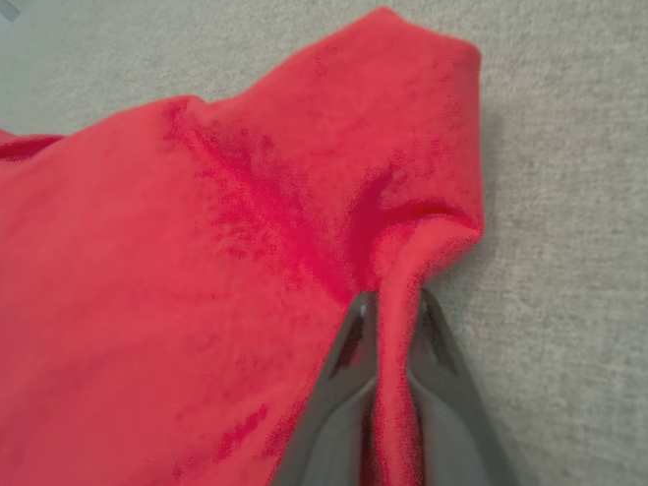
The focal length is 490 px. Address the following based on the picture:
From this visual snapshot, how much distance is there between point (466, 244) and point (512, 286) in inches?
0.48

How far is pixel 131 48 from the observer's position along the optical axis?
252mm

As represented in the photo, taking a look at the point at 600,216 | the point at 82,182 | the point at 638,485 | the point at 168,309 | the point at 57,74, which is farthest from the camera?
the point at 57,74

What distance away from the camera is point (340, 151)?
10.4 cm

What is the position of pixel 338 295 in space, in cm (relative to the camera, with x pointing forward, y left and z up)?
(10.5, -0.3, -1.1)

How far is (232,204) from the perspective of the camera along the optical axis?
0.408 feet

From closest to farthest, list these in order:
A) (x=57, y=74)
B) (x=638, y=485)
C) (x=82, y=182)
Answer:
1. (x=638, y=485)
2. (x=82, y=182)
3. (x=57, y=74)

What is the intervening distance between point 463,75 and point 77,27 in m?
0.309

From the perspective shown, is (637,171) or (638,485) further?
(637,171)

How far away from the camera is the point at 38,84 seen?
305 mm

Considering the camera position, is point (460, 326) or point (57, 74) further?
point (57, 74)

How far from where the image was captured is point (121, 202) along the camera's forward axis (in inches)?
5.22

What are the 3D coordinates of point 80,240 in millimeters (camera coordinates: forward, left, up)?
(131, 62, 1)

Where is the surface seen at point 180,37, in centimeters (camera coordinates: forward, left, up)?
(22.7, 6.4, 9.1)

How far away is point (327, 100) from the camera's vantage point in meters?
0.108

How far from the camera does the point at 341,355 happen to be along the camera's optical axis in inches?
3.29

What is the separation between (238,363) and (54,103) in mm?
232

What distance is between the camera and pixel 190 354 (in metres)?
0.107

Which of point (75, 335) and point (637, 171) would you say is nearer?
point (637, 171)

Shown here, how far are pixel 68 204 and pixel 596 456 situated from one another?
0.457ft

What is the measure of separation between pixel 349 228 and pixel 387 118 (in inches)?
0.95

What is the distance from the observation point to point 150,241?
124 millimetres

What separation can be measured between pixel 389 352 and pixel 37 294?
94 mm
